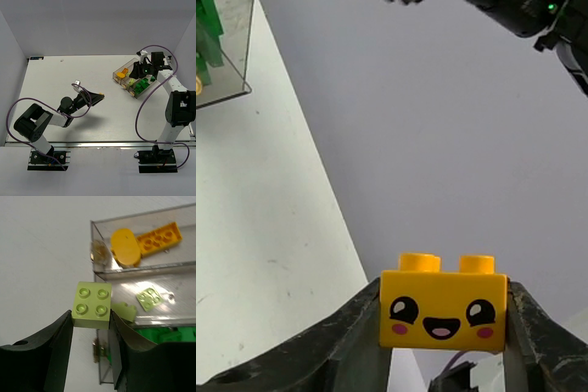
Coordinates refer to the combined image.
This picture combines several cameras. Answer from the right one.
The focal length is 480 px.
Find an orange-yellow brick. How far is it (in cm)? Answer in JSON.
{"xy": [443, 302], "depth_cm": 12.2}
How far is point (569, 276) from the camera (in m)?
0.762
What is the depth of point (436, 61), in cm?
67.1
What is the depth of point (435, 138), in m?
0.703
